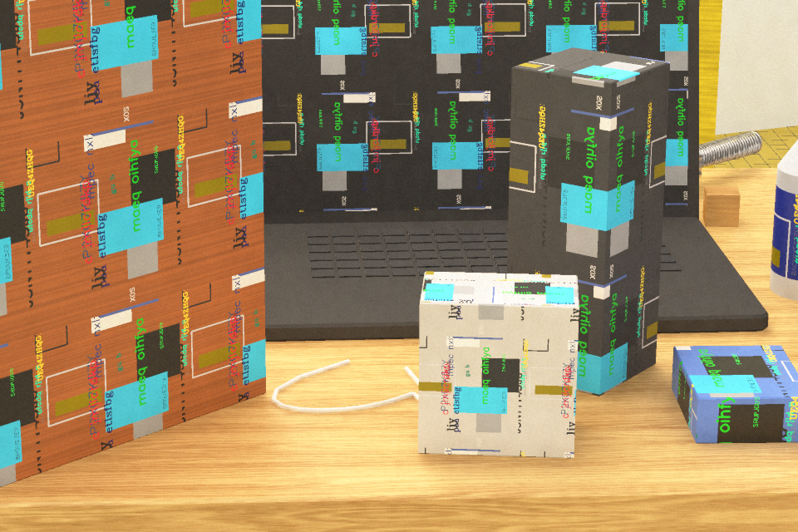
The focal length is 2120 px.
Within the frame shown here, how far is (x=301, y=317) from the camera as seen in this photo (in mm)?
1407

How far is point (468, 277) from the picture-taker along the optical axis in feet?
4.05

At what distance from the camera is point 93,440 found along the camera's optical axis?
3.985 feet

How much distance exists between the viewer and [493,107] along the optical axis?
161.4cm

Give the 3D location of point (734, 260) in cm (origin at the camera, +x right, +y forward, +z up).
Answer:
(24.9, 157.0, 0.4)

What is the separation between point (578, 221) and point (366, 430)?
181 mm

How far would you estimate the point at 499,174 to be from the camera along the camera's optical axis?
1.62 m

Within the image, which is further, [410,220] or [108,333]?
[410,220]

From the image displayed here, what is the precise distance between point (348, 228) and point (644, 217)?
0.35 m

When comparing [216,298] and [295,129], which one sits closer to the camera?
[216,298]

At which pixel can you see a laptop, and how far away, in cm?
(435, 155), 161.3 cm

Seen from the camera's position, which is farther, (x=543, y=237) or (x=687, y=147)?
(x=687, y=147)

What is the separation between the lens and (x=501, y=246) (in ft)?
5.10

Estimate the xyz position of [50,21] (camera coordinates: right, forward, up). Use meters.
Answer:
(-0.186, 1.126, 0.130)

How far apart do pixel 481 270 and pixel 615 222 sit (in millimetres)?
234

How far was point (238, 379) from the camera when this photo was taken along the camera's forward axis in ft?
4.23

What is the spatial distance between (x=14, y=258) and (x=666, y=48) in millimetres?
651

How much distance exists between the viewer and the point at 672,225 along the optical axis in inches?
63.46
